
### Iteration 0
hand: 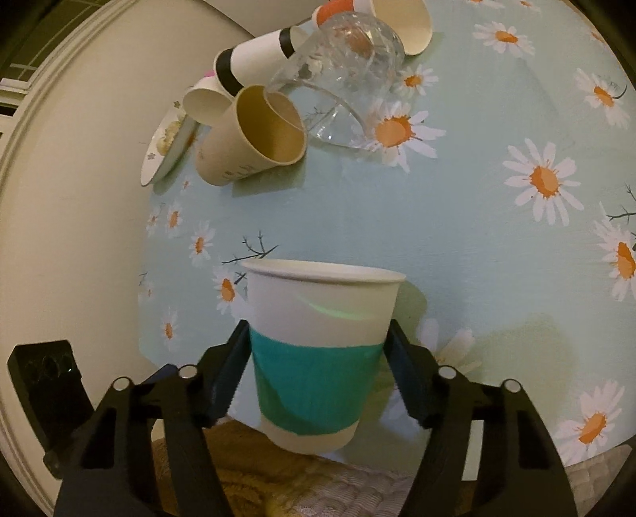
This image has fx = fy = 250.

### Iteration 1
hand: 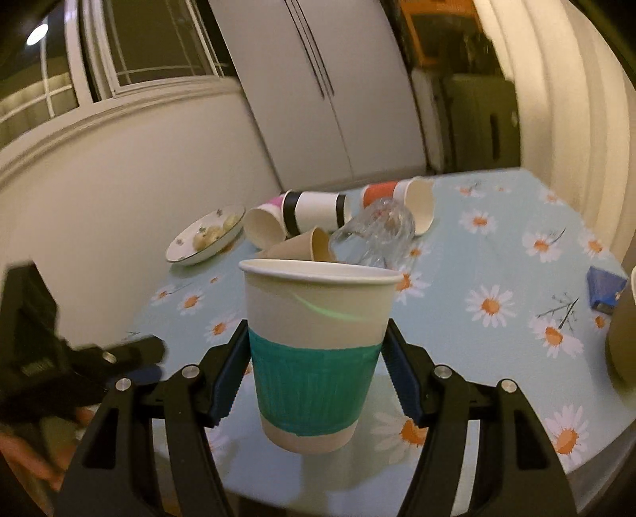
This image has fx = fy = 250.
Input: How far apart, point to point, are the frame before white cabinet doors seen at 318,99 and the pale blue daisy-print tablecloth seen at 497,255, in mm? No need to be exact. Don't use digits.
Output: One thousand four hundred twenty-five millimetres.
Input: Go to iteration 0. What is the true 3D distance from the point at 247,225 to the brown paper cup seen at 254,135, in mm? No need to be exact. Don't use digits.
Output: Seventy-eight millimetres.
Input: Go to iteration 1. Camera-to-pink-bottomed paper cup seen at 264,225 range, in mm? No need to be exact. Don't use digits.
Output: Three hundred seventy millimetres.
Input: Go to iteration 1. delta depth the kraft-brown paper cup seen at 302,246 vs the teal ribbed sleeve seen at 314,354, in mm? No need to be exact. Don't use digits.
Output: One hundred sixty-five millimetres.
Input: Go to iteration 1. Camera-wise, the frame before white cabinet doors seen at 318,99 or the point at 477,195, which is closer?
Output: The point at 477,195.
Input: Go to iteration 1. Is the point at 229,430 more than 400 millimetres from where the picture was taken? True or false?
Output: False.
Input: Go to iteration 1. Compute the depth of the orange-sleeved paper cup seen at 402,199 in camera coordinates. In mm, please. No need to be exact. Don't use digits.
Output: Two hundred sixty-seven millimetres.
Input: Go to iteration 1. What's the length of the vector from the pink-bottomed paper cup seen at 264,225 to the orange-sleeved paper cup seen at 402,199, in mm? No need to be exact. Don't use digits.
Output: Two hundred seven millimetres.
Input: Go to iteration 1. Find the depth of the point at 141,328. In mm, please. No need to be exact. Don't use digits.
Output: Three hundred forty-one millimetres.
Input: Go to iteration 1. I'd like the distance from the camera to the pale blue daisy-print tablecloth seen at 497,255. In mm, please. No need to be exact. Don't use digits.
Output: Two hundred twenty-eight millimetres.
